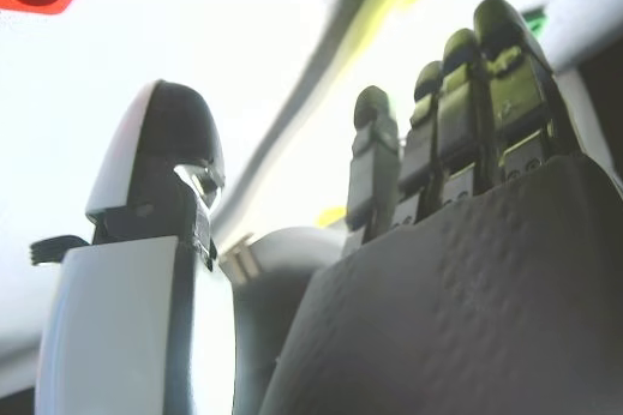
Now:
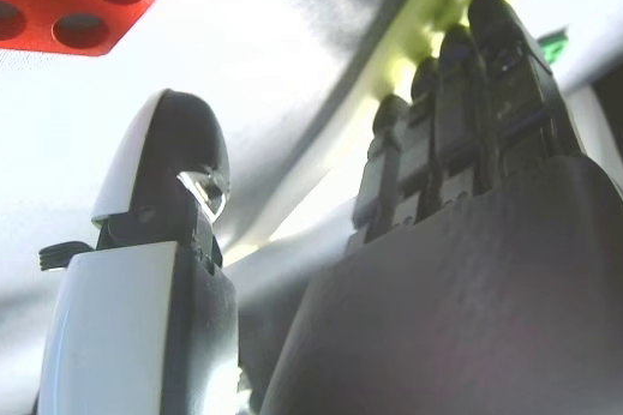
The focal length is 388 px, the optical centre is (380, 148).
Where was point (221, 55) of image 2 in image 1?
[182, 19]
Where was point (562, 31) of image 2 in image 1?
[540, 9]
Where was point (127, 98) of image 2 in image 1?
[90, 61]
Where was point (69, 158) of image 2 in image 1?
[36, 121]
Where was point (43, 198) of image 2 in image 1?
[15, 161]
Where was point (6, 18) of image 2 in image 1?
out of view
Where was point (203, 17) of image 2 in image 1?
out of view
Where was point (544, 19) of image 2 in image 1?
out of view
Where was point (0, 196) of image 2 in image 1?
out of view
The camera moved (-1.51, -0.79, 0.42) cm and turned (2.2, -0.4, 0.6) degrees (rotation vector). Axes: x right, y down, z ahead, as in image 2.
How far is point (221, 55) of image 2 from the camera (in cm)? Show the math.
In image 1: (182, 19)
Lens distortion: small
With the camera's turn undone = (182, 19) rotated by (-2.2, 0.4, -0.6) degrees = (186, 38)
Parallax in x = 186 − 221 = -35 px
Pixels from centre = 186 − 380 = -194 px
Depth = (focal length × move right − pixels from centre × move ahead) / parallax = (388 × (-1.51) − (-194) × 0.42) / (-35) = (-585.88 − (-81.48)) / (-35) = -504.4 / (-35) = 14.4 cm
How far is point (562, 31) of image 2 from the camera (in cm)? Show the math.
In image 1: (540, 9)
Lens distortion: small
With the camera's turn undone = (540, 9) rotated by (-2.2, 0.4, -0.6) degrees = (540, 24)
Parallax in x = 540 − 562 = -22 px
Pixels from centre = 540 − 380 = 160 px
Depth = (focal length × move right − pixels from centre × move ahead) / parallax = (388 × (-1.51) − 160 × 0.42) / (-22) = (-585.88 − 67.2) / (-22) = -653.08 / (-22) = 29.7 cm
